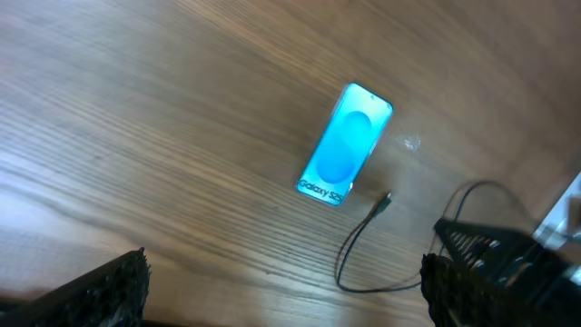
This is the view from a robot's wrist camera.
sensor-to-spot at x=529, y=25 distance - 38.7 centimetres
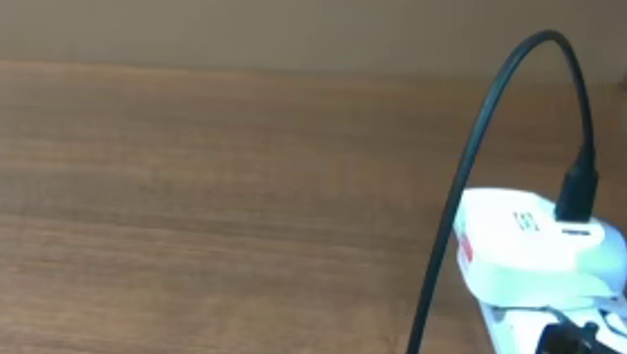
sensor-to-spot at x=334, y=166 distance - 50.8 centimetres
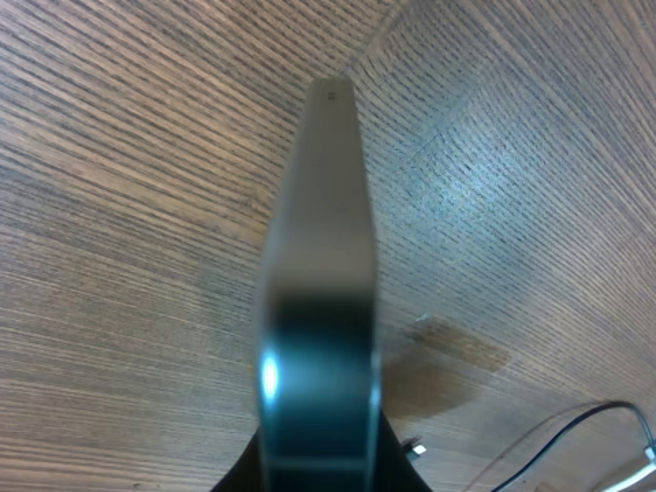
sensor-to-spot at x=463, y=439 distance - 30.7 centimetres
